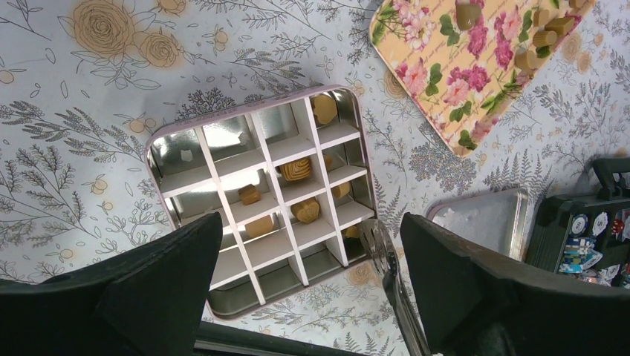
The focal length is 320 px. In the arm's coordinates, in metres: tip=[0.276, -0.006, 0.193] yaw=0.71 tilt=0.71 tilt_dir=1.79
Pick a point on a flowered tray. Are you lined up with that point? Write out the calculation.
Flowered tray: pixel (460, 77)
Going straight down, the gripper lands at: (254, 166)
Offset right in the picture ~ 0.260 m
Offset up in the picture ~ 0.081 m
Picture right, in the arm's axes = (cos(yaw), sin(yaw)) = (cos(0.71), sin(0.71)) = (0.758, 0.652)
Picture up, in the arm's axes = (-sin(yaw), cos(yaw)) = (-0.652, 0.758)
Move = offset right * picture right + offset up * picture up = 0.260 * (0.758, 0.652) + 0.081 * (-0.652, 0.758) = (0.144, 0.231) m
Target = tip + move = (0.276, -0.006) + (0.144, 0.231) = (0.420, 0.225) m
Length of the move = sqrt(0.144**2 + 0.231**2) = 0.272 m
Lined up (within 0.02 m)? 0.272 >= 0.02, so no
